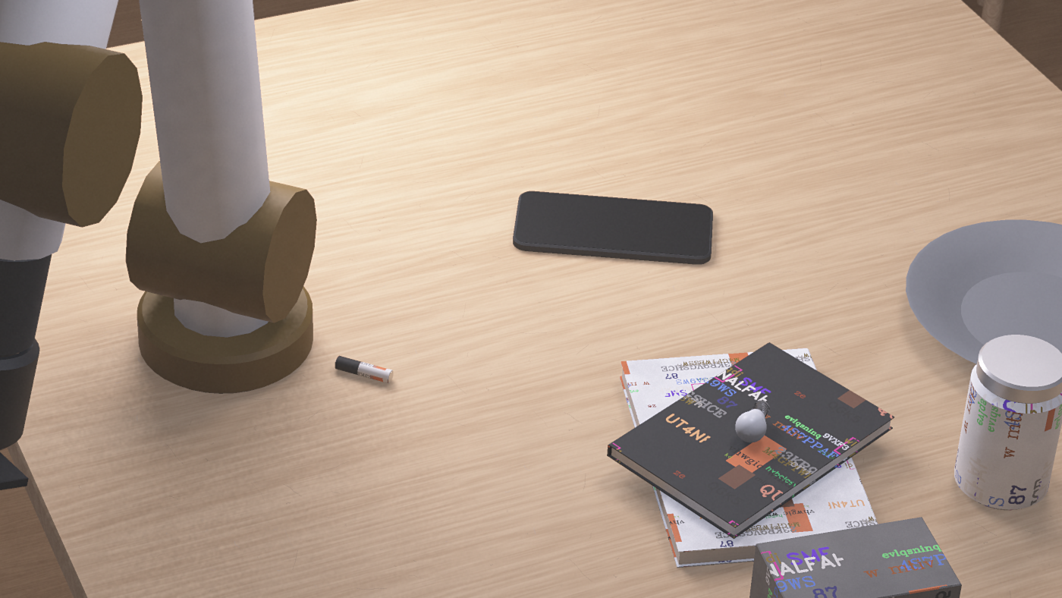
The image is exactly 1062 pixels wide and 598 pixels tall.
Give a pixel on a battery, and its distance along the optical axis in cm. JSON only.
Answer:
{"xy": [364, 369], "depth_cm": 198.1}

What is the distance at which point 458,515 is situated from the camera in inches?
73.49

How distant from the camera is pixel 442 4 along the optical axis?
2.431 m

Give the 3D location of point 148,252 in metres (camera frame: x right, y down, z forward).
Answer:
(-0.279, -0.034, 1.923)

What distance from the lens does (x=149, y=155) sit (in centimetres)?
221.4

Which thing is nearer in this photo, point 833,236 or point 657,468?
point 657,468

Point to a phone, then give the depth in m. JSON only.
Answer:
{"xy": [614, 228], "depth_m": 2.142}

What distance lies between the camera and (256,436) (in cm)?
192.7

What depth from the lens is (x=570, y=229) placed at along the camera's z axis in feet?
7.014

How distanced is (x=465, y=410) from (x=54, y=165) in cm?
57.5

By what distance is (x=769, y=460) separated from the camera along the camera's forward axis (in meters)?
1.887

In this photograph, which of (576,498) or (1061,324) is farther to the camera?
(1061,324)

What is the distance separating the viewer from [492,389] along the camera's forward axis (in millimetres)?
1982

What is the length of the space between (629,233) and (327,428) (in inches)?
13.29

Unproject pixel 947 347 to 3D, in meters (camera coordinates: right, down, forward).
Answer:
(0.316, 0.037, 2.007)

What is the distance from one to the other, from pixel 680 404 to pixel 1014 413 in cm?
24.8

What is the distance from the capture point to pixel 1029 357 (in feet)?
6.071

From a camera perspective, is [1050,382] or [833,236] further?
[833,236]

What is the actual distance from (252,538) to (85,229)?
0.399 m
